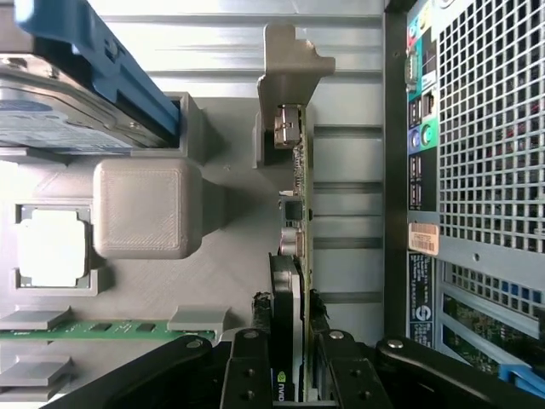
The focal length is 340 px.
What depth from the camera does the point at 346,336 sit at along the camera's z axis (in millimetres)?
107

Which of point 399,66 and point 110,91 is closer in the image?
point 110,91

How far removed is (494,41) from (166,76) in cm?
19.8

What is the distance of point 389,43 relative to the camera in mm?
223

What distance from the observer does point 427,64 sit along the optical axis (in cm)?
19.6

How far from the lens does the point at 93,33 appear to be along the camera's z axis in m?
0.093

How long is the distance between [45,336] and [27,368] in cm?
3.8

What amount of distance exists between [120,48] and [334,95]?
16.0 centimetres

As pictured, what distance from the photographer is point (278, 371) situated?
0.433 ft

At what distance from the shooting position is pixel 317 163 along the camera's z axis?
0.241 meters

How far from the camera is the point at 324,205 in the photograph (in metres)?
0.241

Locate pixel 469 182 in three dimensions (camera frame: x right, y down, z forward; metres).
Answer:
(0.095, -0.012, 0.159)

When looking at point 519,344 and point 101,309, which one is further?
point 101,309

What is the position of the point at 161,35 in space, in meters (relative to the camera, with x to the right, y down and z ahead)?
(-0.079, -0.125, 0.239)

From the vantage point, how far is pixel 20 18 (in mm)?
74

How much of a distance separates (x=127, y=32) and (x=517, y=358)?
0.972 ft
